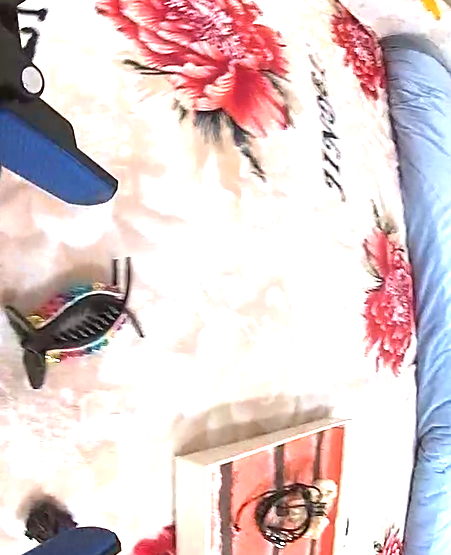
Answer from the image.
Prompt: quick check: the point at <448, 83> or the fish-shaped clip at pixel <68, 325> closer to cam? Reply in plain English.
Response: Measured from the camera, the closer of the point at <448, 83> and the fish-shaped clip at pixel <68, 325> is the fish-shaped clip at pixel <68, 325>.

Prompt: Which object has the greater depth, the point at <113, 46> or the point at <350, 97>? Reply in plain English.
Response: Of the point at <113, 46> and the point at <350, 97>, the more remote from the camera is the point at <350, 97>.

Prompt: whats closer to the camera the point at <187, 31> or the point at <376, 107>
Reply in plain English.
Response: Looking at the point at <187, 31> and the point at <376, 107>, what sits nearer the lens is the point at <187, 31>.

